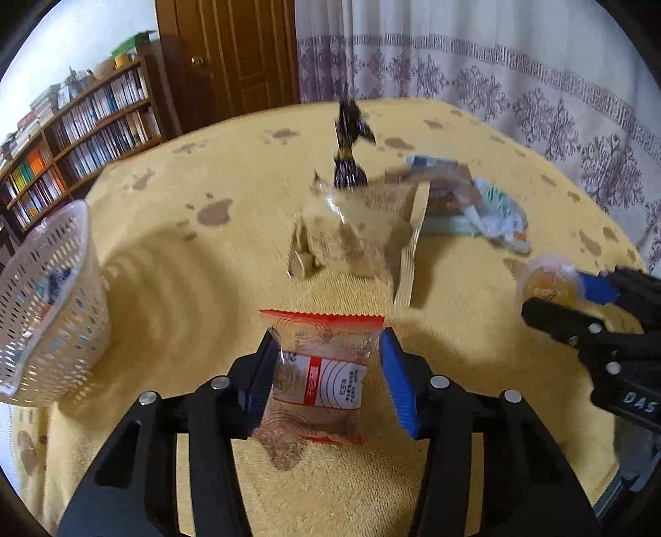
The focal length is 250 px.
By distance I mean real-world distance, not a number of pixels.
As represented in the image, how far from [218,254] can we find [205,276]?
0.022 meters

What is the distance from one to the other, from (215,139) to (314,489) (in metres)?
0.458

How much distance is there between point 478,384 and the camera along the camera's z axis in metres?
0.118

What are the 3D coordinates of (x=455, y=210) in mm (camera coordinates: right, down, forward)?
(102, -48, 180)

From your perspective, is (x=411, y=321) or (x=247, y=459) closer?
(x=247, y=459)

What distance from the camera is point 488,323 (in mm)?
142

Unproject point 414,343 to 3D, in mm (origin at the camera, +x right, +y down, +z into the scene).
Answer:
(51, 43, 139)

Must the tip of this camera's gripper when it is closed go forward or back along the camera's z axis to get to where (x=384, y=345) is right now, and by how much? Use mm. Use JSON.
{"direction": "back", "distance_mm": 21}

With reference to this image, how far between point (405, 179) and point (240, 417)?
19.9cm

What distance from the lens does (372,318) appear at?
0.119 metres

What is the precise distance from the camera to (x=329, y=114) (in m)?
0.394

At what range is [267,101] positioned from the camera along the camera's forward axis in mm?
1340

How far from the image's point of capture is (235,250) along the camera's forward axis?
0.192 meters

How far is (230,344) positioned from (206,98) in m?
1.666

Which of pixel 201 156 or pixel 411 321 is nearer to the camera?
pixel 411 321

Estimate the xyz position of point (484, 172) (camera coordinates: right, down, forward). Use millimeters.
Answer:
(201, -127, 264)

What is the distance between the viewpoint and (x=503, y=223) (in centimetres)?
16.2

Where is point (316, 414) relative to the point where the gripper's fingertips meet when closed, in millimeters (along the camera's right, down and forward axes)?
(-5, 30, -29)

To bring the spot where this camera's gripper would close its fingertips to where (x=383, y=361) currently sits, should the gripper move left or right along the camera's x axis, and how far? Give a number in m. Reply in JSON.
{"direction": "right", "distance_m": 0.026}

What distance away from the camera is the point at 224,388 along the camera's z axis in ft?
0.235

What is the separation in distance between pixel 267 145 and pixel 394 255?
270 millimetres

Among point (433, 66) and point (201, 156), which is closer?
point (201, 156)

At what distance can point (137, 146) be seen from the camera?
1.039m

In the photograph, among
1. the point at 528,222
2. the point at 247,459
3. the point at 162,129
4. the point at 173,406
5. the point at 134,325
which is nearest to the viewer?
the point at 173,406

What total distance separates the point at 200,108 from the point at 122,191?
54.99 inches

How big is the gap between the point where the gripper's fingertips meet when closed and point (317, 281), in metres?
0.050

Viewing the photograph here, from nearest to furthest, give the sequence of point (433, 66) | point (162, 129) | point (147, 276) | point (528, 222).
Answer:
point (147, 276)
point (528, 222)
point (433, 66)
point (162, 129)
